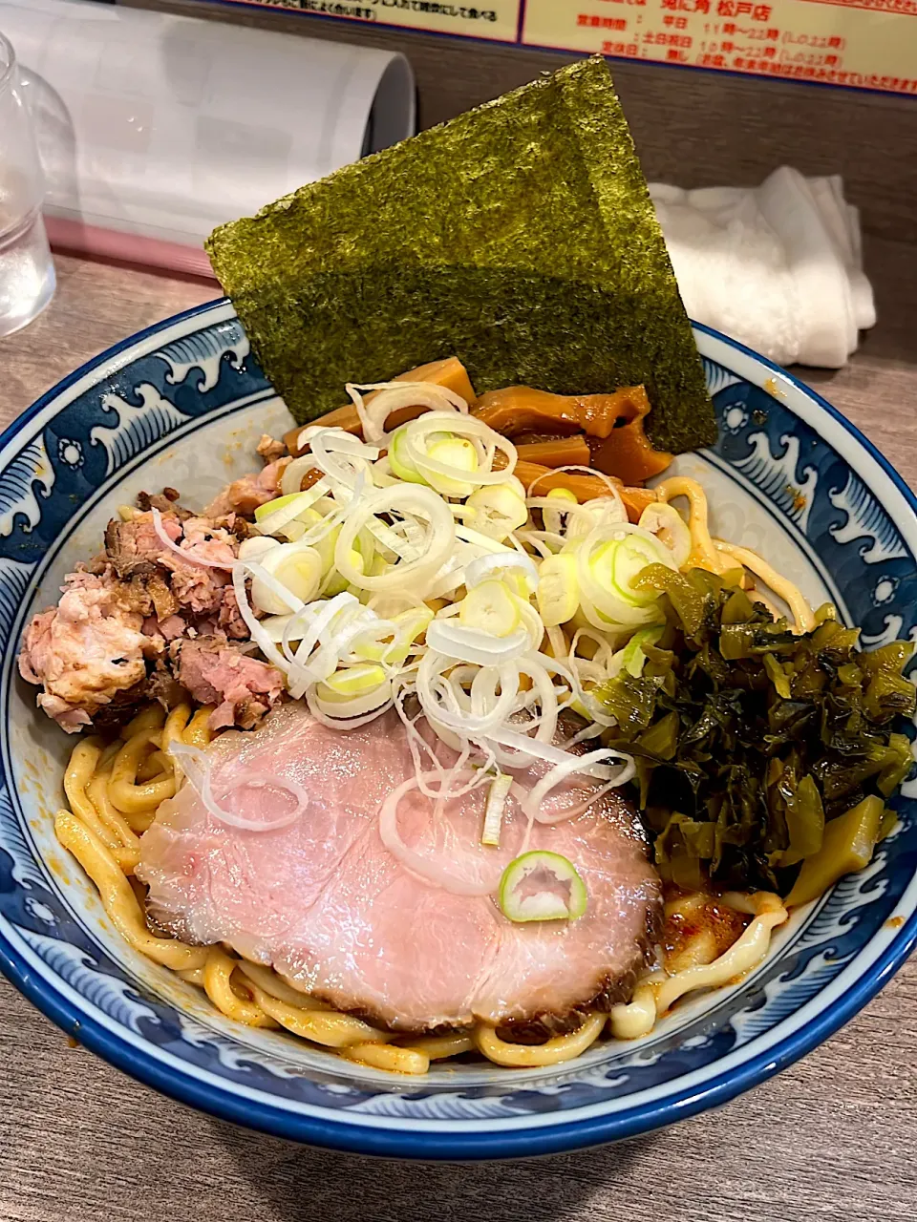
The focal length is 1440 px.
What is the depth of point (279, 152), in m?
0.40
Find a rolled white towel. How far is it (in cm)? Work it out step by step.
Pixel: (772, 264)
Endpoints: (650, 186), (872, 326)
Apparent span = sqrt((872 - 650)**2 + (326 - 186)**2) = 262 px
Actual span ~ 7.2 cm
Distance from the camera = focal length * actual span / apparent span = 1440 * 7.2 / 262 = 39.6 cm
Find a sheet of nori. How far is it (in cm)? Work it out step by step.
Pixel: (479, 263)
Endpoints: (214, 266), (669, 263)
Apparent span = sqrt((669 - 214)**2 + (266 - 263)**2) = 455 px
Actual span ~ 10.3 cm
Distance from the camera = focal length * actual span / apparent span = 1440 * 10.3 / 455 = 32.6 cm
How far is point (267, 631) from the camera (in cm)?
29.6
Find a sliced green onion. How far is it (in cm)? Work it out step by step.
Pixel: (542, 889)
Endpoints: (501, 886), (586, 891)
Apparent span = sqrt((586 - 501)**2 + (891 - 886)**2) = 85 px
Actual span ~ 1.6 cm
Distance from the camera = focal length * actual span / apparent span = 1440 * 1.6 / 85 = 27.1 cm
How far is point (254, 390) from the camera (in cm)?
33.1
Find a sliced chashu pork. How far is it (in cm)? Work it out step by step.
Pixel: (383, 902)
Endpoints: (152, 829), (647, 946)
Apparent span = sqrt((647 - 152)**2 + (946 - 829)**2) = 509 px
Actual span ~ 9.7 cm
Distance from the camera = focal length * actual span / apparent span = 1440 * 9.7 / 509 = 27.4 cm
